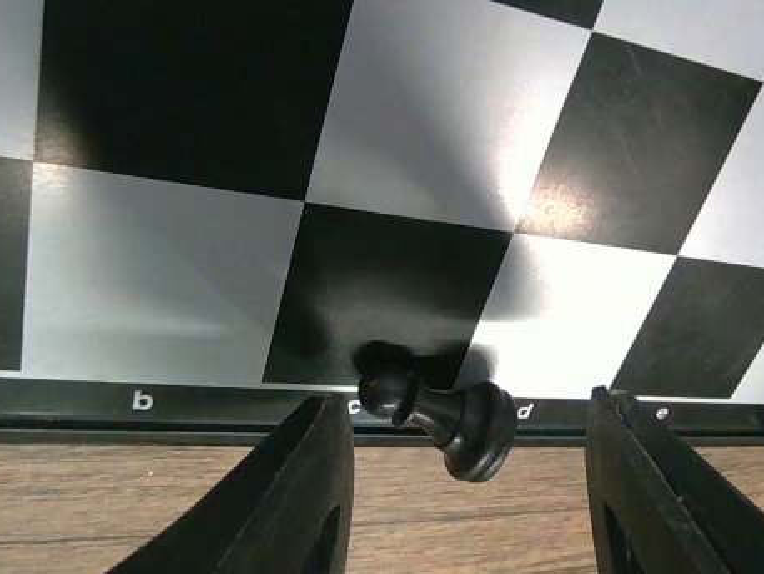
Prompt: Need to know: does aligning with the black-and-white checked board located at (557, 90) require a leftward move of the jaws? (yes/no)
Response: No.

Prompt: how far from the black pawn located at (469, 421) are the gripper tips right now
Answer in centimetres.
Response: I estimate 0.6 cm.

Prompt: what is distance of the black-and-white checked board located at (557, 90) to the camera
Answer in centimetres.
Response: 9.1 cm from the camera.

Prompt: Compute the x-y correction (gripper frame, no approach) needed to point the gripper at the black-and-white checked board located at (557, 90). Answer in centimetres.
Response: It's 1.2 cm right and 4.6 cm up in the gripper's frame.

